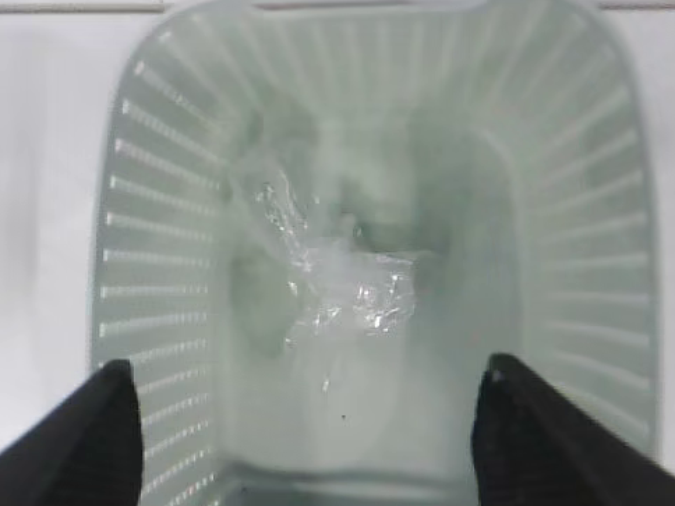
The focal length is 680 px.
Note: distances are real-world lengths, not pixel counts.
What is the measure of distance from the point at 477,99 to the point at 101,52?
0.164m

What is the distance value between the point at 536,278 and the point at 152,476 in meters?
0.162

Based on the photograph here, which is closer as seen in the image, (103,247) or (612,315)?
(103,247)

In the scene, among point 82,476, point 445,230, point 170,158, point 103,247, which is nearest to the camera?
point 82,476

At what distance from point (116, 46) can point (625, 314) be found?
0.787 ft

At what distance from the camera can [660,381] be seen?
0.274 metres

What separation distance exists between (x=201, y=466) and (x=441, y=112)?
17.0 cm

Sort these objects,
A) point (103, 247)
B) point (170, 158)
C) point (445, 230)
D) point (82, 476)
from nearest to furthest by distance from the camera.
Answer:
point (82, 476) → point (103, 247) → point (170, 158) → point (445, 230)

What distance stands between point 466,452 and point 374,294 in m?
0.072

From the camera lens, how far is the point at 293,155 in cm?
28.4

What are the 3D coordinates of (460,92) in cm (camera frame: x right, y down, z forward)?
(4.8, -6.2, 26.5)

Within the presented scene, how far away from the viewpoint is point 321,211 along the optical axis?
0.934 feet

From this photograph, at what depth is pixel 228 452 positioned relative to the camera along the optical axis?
0.286 m

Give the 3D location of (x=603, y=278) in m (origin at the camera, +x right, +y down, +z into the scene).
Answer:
(0.104, 0.010, 0.273)

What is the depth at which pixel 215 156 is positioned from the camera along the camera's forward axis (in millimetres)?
278

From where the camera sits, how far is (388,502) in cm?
28.1

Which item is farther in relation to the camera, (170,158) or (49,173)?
(49,173)

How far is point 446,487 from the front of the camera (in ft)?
0.915

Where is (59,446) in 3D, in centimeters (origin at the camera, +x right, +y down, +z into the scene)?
(-3.5, 2.5, 8.7)

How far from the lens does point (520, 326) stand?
0.905 ft

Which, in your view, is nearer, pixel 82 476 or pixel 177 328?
pixel 82 476

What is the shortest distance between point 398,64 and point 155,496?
0.177 meters

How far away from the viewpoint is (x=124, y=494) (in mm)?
108
